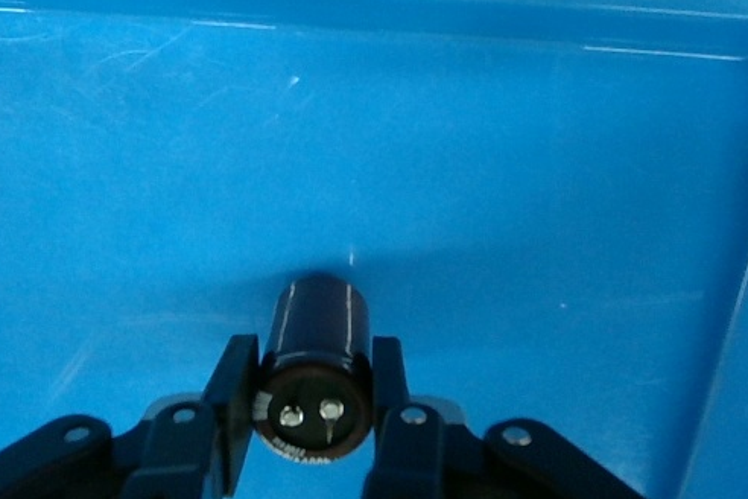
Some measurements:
**Not the length, the width: how wide is the capacitor in inches?**
1.1 in

**Estimate how far from the lens the blue tray is. Answer in inches.**
6.9 in

**Estimate how far from the lens the capacitor is. Answer in inches.**
5.5 in

